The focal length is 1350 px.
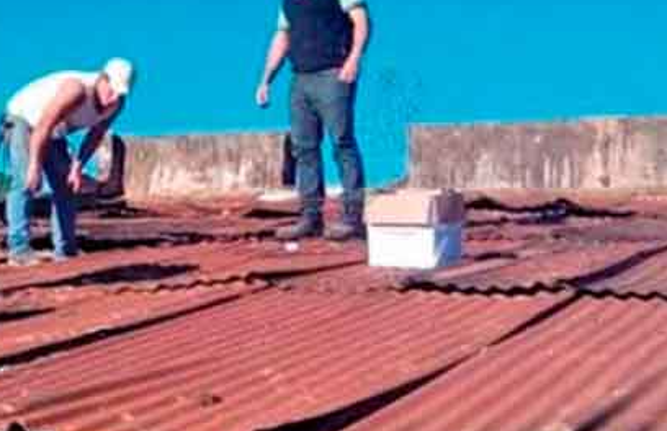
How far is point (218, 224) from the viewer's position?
8829mm

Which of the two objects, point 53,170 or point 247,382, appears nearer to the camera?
point 247,382

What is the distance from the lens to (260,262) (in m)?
6.22

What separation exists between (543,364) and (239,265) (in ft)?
8.95

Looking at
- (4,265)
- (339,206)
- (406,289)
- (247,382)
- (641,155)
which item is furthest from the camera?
(641,155)

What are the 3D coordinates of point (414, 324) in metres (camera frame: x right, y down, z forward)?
(0.25, 0.34, 4.30)

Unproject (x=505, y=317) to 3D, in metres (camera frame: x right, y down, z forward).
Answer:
(0.54, 0.32, 4.32)

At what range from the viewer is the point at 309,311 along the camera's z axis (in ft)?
15.3

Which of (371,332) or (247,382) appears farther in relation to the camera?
(371,332)

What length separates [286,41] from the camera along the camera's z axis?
7.24 meters

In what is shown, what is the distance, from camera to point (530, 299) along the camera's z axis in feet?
15.3

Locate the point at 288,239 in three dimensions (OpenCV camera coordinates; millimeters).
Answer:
(-243, 128, 7280)

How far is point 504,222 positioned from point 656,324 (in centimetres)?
424

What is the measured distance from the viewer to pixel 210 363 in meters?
3.70

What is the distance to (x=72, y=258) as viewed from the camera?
6.69 meters

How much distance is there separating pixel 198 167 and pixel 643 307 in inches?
313

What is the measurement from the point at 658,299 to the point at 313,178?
9.58ft

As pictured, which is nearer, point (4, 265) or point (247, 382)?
point (247, 382)

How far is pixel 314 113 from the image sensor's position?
281 inches

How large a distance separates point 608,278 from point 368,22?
2339 millimetres

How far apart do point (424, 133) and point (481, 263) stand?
22.7 ft

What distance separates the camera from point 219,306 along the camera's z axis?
15.9 feet

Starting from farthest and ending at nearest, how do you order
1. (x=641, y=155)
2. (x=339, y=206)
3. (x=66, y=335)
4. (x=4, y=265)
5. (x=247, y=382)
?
1. (x=641, y=155)
2. (x=339, y=206)
3. (x=4, y=265)
4. (x=66, y=335)
5. (x=247, y=382)
